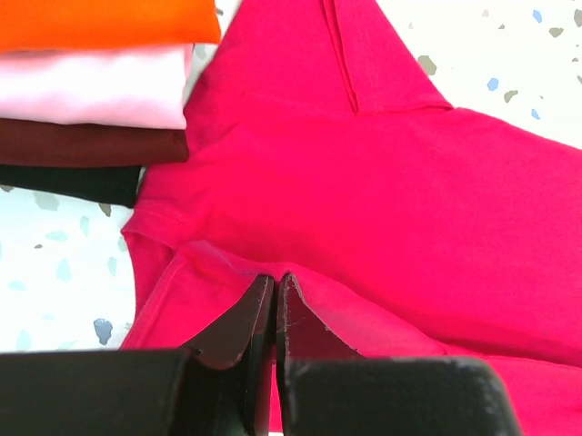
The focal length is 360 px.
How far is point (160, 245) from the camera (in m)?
0.262
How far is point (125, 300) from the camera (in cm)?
26.5
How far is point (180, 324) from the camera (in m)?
0.263
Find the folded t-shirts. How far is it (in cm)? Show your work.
Position in the image: (91, 86)
Opposite edges: (96, 51), (96, 123)
Size in pixels = 123 − 51 = 72 px
Actual size ≈ 3.8 cm
Depth = focal length × actual size / size in pixels = 360 × 3.8 / 72 = 19.0 cm
